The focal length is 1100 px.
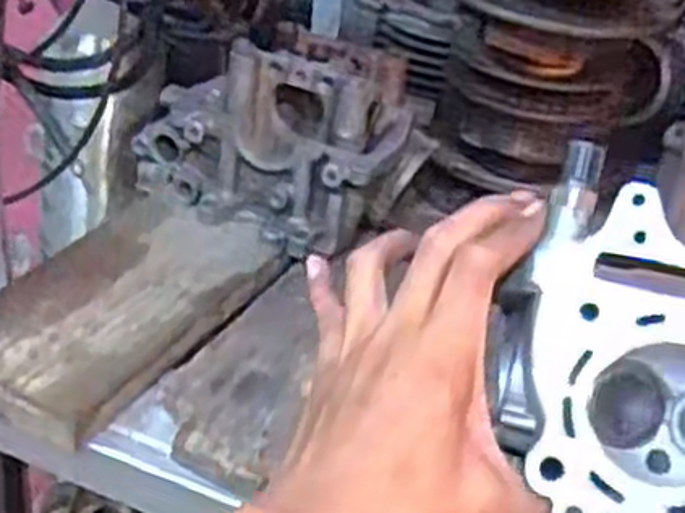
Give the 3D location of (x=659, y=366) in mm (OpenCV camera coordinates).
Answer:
(122, 43, 430)

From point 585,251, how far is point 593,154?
38 mm

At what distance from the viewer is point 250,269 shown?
640 millimetres

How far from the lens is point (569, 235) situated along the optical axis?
0.433 m

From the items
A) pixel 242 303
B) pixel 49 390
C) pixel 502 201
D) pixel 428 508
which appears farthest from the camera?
pixel 242 303

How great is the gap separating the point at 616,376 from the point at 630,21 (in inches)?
12.96

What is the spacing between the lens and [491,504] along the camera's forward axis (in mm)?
419

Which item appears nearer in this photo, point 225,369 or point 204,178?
point 225,369

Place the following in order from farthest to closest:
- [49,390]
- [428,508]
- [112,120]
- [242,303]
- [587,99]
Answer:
[112,120], [587,99], [242,303], [49,390], [428,508]

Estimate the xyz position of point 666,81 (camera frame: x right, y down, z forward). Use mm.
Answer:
(226, -122, 778)

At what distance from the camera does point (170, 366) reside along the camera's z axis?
562 mm

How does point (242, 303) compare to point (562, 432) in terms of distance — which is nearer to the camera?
point (562, 432)

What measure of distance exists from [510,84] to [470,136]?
1.64 inches

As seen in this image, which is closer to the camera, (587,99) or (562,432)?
(562,432)

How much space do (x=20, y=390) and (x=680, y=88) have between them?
19.84 inches

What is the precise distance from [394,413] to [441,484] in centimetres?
3.2

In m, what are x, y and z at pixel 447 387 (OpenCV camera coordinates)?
(0.040, 0.050, 0.419)

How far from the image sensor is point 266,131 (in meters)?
0.680

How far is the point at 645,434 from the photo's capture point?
429mm

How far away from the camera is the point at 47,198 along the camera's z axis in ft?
2.965

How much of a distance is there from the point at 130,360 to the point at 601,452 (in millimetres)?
246

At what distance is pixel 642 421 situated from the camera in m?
0.430

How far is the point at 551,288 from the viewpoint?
0.431 metres
